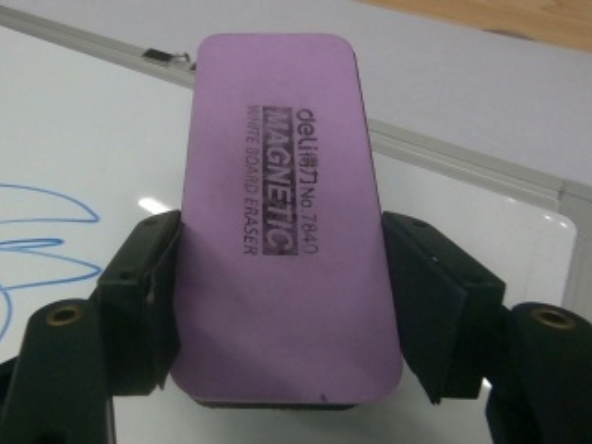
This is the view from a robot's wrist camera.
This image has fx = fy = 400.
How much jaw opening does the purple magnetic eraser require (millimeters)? 44mm
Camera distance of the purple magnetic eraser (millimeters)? 82mm
